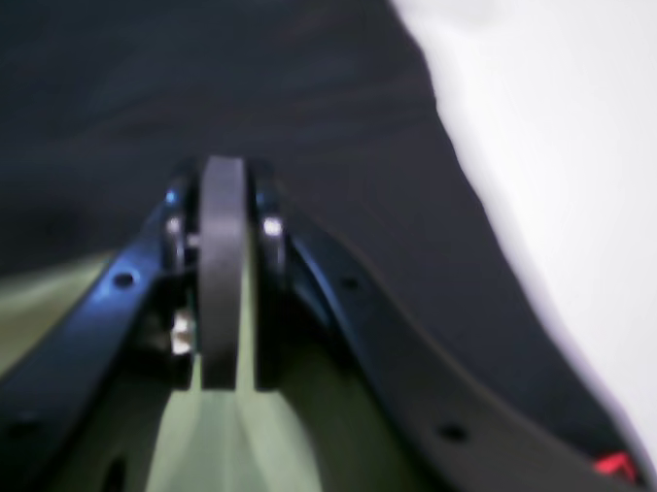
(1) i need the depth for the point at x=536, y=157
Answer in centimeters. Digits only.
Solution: 35.2
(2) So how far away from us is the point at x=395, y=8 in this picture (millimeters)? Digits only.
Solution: 356
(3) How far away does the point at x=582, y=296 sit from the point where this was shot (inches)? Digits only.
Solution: 12.9
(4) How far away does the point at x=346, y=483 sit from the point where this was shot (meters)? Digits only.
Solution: 0.078
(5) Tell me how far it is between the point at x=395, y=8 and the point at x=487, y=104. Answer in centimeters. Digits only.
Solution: 8.6
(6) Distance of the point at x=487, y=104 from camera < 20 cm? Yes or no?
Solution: no
